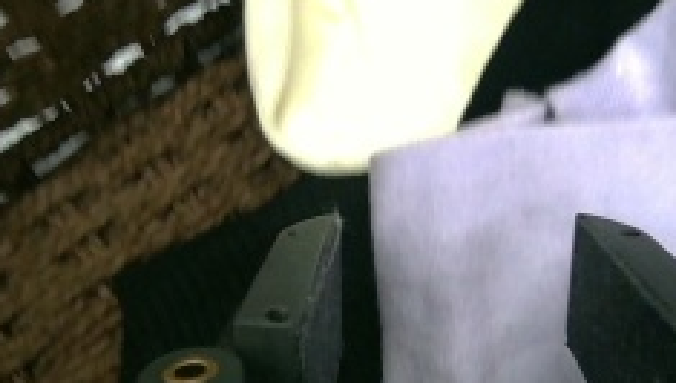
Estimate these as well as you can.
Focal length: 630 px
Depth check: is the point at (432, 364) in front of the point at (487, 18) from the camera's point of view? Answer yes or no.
yes
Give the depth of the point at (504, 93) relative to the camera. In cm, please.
13.1cm
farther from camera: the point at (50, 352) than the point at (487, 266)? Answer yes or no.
yes
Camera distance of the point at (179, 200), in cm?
16.0cm
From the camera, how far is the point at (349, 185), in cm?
14.2cm
